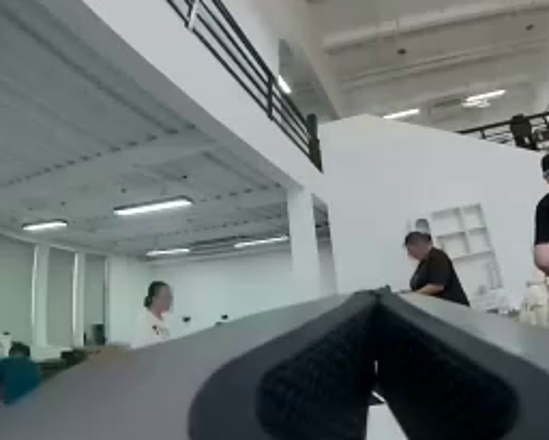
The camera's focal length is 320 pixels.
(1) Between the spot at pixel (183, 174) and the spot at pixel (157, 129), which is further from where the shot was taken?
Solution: Checking the spot at pixel (157, 129) against the spot at pixel (183, 174), the farther from the camera turns out to be the spot at pixel (183, 174).
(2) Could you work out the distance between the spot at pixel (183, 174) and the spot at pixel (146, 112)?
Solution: The distance from the spot at pixel (183, 174) to the spot at pixel (146, 112) is 147 cm.
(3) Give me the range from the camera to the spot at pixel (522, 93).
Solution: The z-distance from the camera to the spot at pixel (522, 93) is 790 cm.
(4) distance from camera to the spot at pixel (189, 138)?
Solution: The distance from the camera to the spot at pixel (189, 138) is 301 cm.
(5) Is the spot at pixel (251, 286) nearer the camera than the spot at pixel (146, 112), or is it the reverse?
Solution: Between the spot at pixel (251, 286) and the spot at pixel (146, 112), the one closer to the camera is the spot at pixel (146, 112).
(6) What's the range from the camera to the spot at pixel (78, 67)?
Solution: From the viewpoint of this photo, the spot at pixel (78, 67) is 215 cm away.
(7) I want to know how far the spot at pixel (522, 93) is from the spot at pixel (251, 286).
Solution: Between the spot at pixel (522, 93) and the spot at pixel (251, 286), the distance is 1002 cm.
